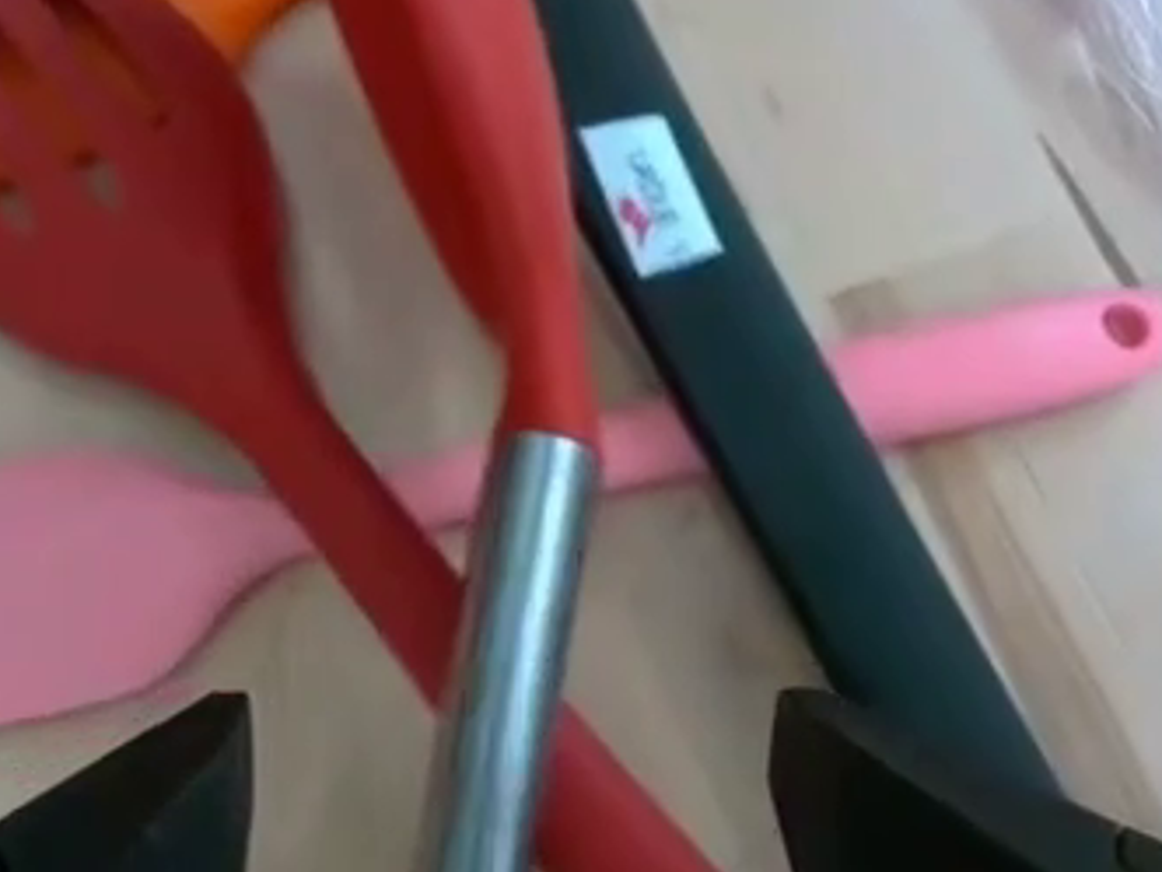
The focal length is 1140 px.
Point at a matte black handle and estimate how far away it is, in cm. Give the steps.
Location: (789, 460)
Edges: (692, 423), (821, 354)
Apparent size = sqrt((821 - 692)^2 + (423 - 354)^2) = 146 px
Physical size ≈ 2.0 cm
Depth = focal length * physical size / apparent size = 1140 * 2.0 / 146 = 15.6 cm
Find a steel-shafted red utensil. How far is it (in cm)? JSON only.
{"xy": [491, 635], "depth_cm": 12.5}
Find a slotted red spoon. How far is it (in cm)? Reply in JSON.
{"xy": [106, 194], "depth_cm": 16.8}
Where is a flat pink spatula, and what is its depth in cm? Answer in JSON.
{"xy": [19, 600], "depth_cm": 16.3}
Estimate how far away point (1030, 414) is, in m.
0.168
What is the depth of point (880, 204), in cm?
17.8
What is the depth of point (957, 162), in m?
0.180
